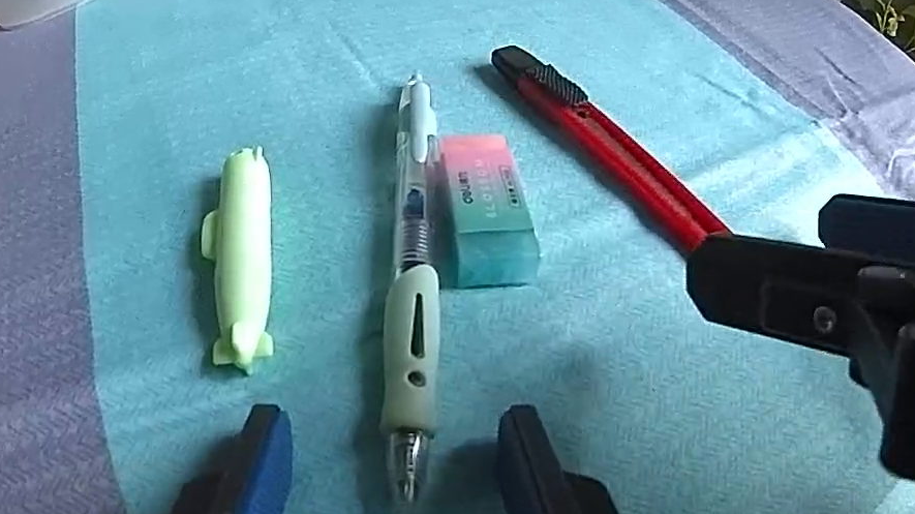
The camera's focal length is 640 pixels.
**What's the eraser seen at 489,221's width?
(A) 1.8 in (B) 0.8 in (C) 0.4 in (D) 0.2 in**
B

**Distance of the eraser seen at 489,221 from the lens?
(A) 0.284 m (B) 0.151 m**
B

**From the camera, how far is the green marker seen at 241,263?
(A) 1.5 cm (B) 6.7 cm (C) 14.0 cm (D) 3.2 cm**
C

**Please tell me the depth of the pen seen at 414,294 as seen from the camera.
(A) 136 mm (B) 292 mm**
A

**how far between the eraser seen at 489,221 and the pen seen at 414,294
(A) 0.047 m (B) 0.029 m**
B

